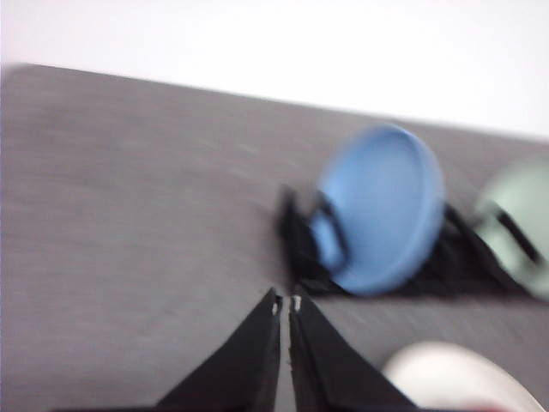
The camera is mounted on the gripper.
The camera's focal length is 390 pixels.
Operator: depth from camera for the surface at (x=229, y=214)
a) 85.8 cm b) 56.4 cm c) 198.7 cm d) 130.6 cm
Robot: b
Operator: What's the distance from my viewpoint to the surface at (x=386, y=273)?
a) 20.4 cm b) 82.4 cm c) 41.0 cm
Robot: c
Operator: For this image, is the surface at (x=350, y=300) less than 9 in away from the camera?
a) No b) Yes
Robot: a
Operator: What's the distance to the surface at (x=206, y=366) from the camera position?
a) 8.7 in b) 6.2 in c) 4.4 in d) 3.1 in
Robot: d
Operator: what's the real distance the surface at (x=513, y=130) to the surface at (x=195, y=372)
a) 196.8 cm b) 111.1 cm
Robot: b
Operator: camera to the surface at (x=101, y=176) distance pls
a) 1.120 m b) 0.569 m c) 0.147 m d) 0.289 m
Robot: b
